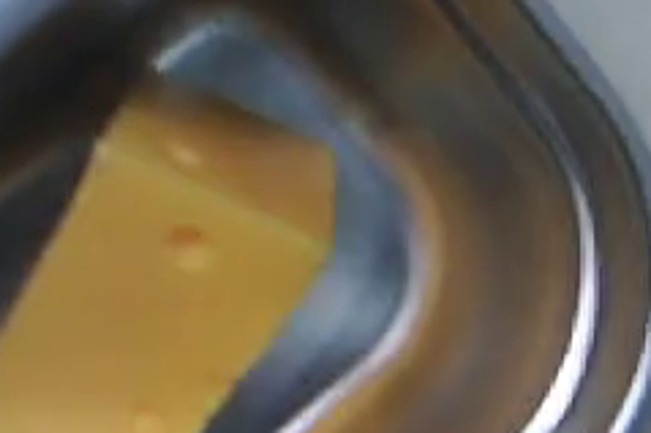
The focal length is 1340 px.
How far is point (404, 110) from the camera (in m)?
0.191
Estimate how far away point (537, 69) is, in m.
0.151
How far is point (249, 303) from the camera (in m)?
0.174
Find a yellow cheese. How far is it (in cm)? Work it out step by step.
Position in the image: (189, 246)
Endpoints: (46, 251), (251, 363)
Apparent size = sqrt((251 - 46)**2 + (363 - 251)**2) = 234 px
Physical size ~ 3.1 cm
Depth = focal length * physical size / apparent size = 1340 * 3.1 / 234 = 17.8 cm
